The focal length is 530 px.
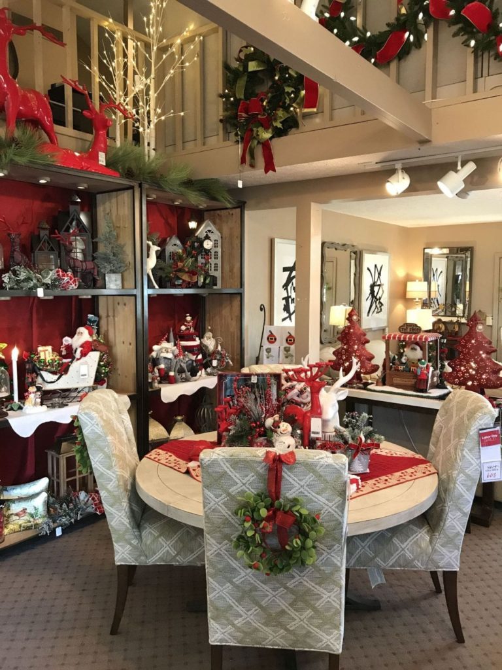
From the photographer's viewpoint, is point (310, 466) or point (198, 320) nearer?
point (310, 466)

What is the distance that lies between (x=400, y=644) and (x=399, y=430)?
1.67m

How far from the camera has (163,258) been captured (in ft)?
12.0

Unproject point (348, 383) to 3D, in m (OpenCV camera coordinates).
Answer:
(0.67, 0.33, 3.63)

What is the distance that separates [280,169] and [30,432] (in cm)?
204

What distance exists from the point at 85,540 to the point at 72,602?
1.88 ft

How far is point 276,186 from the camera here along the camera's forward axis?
3.71 m

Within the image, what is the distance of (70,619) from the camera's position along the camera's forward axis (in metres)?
2.23

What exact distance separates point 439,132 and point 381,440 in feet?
4.99

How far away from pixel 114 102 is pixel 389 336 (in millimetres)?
2353

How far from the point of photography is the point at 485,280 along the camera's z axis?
707 centimetres

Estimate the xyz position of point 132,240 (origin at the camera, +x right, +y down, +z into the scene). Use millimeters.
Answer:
(-708, -564, 3160)

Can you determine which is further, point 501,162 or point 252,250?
point 252,250

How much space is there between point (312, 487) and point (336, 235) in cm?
474

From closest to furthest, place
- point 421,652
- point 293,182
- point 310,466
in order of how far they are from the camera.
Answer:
point 310,466
point 421,652
point 293,182

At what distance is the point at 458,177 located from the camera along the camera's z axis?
2773 millimetres

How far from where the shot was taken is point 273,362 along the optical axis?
3984 mm

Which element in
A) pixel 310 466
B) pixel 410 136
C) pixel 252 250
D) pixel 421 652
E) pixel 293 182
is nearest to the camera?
pixel 310 466

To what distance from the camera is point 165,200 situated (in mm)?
3621

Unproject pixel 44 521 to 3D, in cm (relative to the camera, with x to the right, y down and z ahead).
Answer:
(-111, 100, 283)

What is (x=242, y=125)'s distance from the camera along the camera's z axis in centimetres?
319

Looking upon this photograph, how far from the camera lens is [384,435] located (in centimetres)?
365
